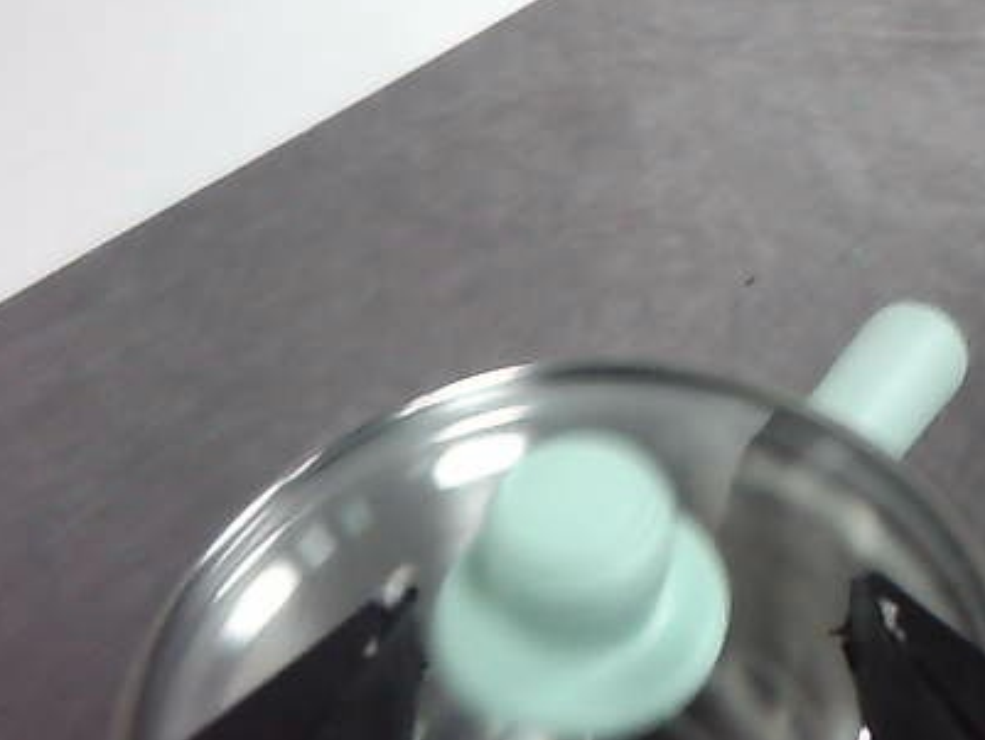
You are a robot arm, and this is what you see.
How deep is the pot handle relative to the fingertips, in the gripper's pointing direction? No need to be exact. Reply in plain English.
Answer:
Along the gripper's pointing direction, the pot handle lies ahead of the fingertips by 0.17 m.
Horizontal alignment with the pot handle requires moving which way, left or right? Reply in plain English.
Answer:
To center on the pot handle, the arm must translate right.
